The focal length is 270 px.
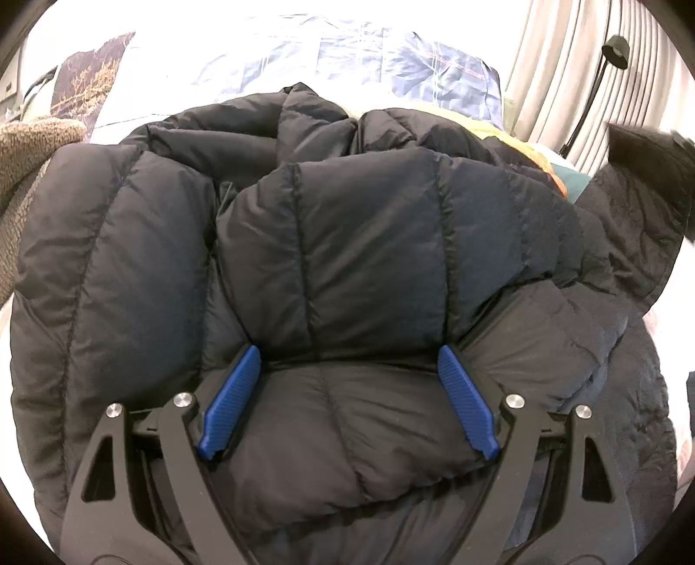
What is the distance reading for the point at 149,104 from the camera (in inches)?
19.35

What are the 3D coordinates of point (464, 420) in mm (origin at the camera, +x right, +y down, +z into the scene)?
(40, 50, 77)

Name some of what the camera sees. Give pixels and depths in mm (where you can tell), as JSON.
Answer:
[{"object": "brown fleece", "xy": [31, 147]}, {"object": "blue plaid bedding", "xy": [416, 65], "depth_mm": 733}, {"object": "bed", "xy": [303, 52], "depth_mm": 623}]

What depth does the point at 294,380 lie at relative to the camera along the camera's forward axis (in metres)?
0.107

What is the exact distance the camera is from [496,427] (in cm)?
6.0

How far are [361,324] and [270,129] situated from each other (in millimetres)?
135

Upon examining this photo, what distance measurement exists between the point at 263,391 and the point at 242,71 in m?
0.872

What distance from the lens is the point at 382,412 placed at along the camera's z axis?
0.090 meters

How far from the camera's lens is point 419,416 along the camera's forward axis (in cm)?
8.7

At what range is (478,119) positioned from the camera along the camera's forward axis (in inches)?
33.06

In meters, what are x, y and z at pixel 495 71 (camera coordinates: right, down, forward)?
(0.676, -0.942, 0.817)

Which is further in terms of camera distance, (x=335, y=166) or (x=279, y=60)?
(x=279, y=60)

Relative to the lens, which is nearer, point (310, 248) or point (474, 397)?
point (474, 397)

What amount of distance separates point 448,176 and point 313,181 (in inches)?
2.54

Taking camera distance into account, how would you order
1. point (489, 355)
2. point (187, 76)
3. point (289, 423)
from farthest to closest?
point (187, 76) > point (489, 355) > point (289, 423)

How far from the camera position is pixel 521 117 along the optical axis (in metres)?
1.049

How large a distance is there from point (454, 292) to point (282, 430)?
9.7cm

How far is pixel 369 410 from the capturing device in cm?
9.1
